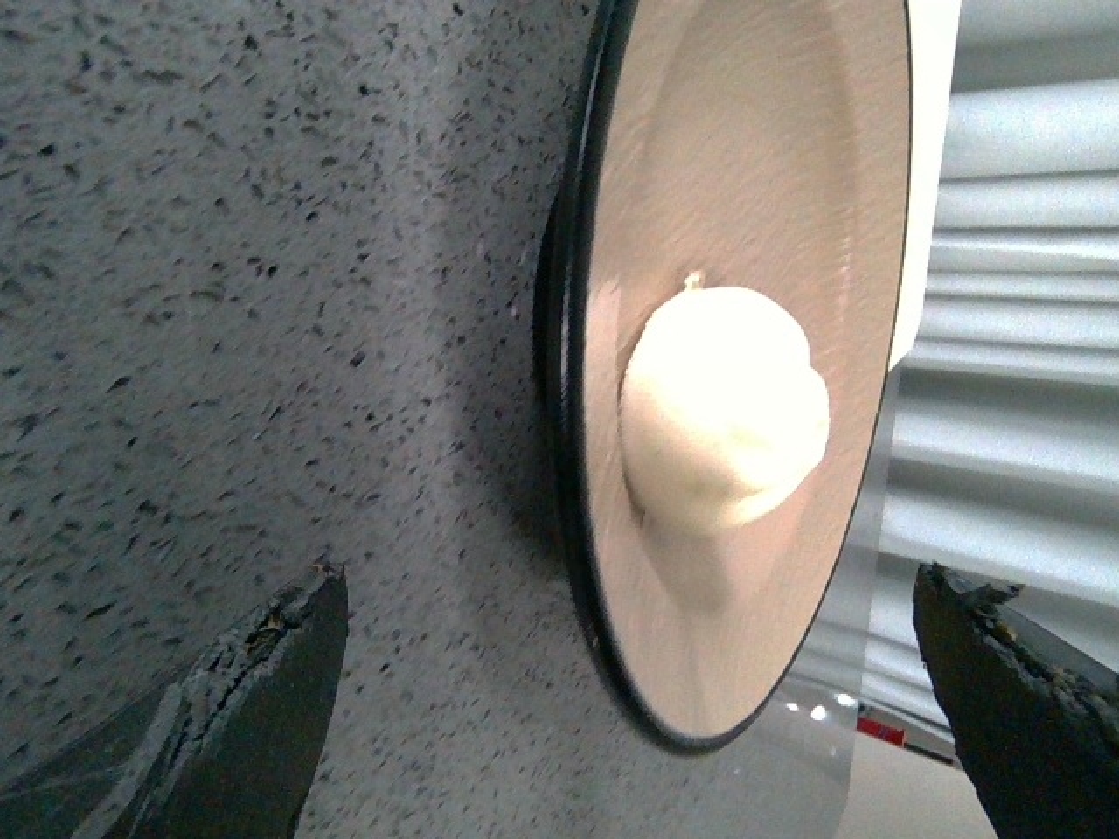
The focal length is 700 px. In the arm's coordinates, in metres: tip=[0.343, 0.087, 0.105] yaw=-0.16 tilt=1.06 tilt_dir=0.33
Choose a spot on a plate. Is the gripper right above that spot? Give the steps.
Plate: at (752, 175)
Going straight down, the gripper lands at: (592, 579)
Gap right in the image ≈ 0.115 m
Gap up in the image ≈ 0.084 m
Image right, in the arm's axes = (cos(yaw), sin(yaw)) = (cos(-0.16), sin(-0.16)) = (0.987, -0.159)
Image up, in the arm's axes = (-sin(yaw), cos(yaw)) = (0.159, 0.987)
Move = gap right × image right + gap up × image up = 0.115 × (0.987, -0.159) + 0.084 × (0.159, 0.987) = (0.127, 0.065) m
Goal = tip + move = (0.343, 0.087) + (0.127, 0.065) = (0.470, 0.152) m
Length of the move = √(0.127² + 0.065²) = 0.143 m
Lined up (within 0.02 m)? 0.143 ≥ 0.02, so no
